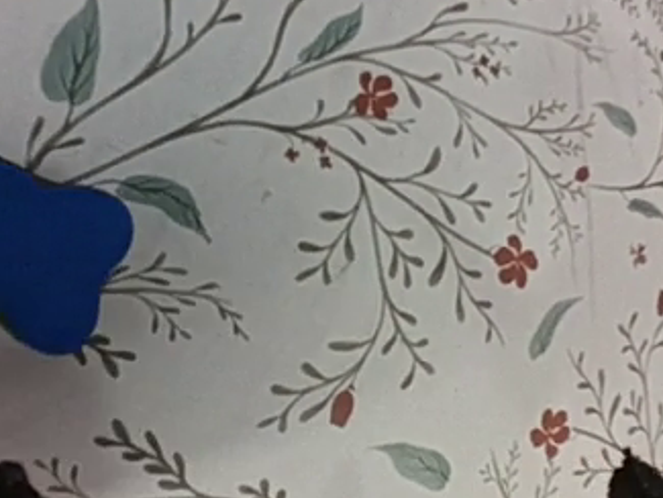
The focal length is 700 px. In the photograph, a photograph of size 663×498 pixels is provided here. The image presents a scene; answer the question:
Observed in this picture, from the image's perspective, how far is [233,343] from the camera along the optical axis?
179 mm

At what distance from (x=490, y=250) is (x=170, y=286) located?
0.344ft

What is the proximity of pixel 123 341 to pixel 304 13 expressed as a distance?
105 millimetres

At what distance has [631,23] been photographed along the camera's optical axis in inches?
10.57

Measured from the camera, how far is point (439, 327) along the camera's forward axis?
0.210m

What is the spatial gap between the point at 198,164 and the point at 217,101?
18 millimetres

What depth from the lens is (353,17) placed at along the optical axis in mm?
201

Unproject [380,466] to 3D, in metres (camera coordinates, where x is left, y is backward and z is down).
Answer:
(-0.014, -0.198, 0.064)

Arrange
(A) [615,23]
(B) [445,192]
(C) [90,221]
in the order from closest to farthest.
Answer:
(C) [90,221] < (B) [445,192] < (A) [615,23]

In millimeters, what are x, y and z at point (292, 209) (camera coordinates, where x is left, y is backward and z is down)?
(11, -189, -11)

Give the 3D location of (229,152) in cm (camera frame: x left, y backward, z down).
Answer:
(2.7, -18.1, -2.5)

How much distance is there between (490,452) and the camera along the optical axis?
21.9cm

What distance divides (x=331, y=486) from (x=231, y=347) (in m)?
0.051

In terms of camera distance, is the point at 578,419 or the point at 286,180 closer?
the point at 286,180

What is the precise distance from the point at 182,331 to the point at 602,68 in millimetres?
191

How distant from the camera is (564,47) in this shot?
24.5cm

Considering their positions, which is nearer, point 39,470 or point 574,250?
point 39,470

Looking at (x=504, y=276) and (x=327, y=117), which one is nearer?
(x=327, y=117)

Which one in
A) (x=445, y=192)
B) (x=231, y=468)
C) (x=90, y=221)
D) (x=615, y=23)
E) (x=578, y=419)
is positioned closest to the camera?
(x=90, y=221)

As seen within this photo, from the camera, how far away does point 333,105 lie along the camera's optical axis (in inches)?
7.72

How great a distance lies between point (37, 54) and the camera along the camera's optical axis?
15.7 centimetres

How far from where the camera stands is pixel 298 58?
0.191m
